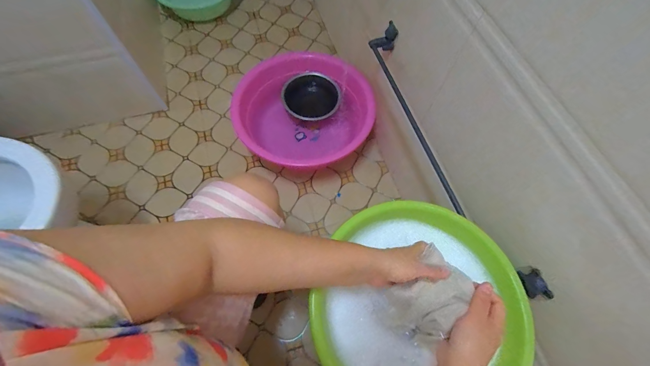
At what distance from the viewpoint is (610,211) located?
0.356 meters

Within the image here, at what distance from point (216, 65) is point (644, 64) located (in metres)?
1.205

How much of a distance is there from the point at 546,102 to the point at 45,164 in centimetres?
93.3

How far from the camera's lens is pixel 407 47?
69.2 centimetres

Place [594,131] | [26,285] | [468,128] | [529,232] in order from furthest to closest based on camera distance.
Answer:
[468,128] > [529,232] > [594,131] > [26,285]

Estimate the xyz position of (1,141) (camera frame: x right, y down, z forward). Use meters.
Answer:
(-0.651, -0.083, 0.565)

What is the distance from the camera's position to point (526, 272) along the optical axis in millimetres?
497

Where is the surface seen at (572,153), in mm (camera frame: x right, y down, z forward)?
(334, -39, 379)

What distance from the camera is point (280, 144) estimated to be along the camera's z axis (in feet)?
3.300

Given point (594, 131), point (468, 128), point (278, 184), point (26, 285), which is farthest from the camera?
point (278, 184)

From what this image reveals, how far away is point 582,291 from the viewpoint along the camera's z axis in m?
0.421

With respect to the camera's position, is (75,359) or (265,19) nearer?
(75,359)

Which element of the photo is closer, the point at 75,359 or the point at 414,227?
the point at 75,359

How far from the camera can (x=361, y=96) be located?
0.920 metres

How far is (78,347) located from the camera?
0.194 m

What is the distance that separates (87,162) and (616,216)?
1.326m

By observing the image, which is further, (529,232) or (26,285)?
(529,232)

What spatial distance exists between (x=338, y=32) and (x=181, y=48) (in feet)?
2.148

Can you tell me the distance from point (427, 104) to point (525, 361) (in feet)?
1.695

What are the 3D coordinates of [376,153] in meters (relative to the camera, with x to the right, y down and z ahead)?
(0.184, -0.106, 1.002)

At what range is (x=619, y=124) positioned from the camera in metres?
0.332

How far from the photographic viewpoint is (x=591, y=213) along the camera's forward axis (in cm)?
37.8

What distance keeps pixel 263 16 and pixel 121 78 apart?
63.2 cm
